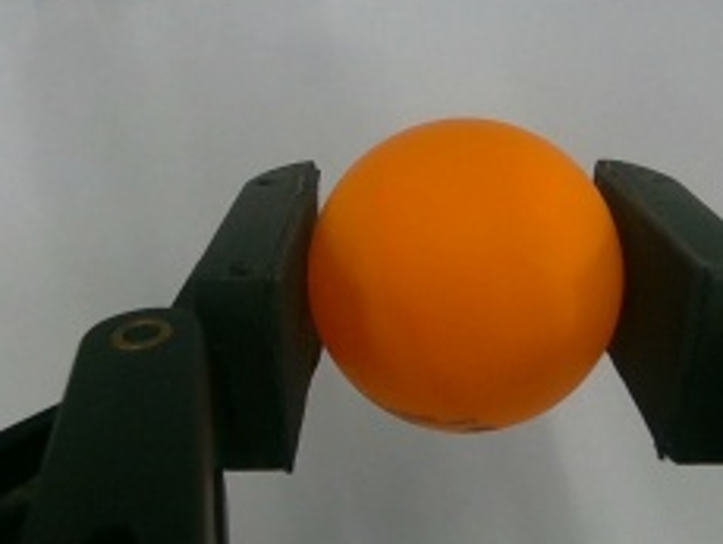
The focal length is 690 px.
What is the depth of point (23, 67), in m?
0.189
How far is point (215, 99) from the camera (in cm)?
18.2
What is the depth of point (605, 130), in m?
0.172
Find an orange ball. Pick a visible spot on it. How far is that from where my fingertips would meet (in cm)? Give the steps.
Where the fingertips would meet: pixel (461, 272), depth ≈ 11.2 cm
Orange ball: pixel (466, 253), depth ≈ 8.4 cm
Ahead = object depth - fingertip depth = 8.4 - 11.2 = -2.8 cm
Right of the fingertips ≈ -0.2 cm
Down from the fingertips ≈ -0.4 cm
Distance = sqrt(ahead^2 + right^2 + down^2) = sqrt((-2.8)^2 + (-0.2)^2 + (-0.4)^2) = 2.8 cm
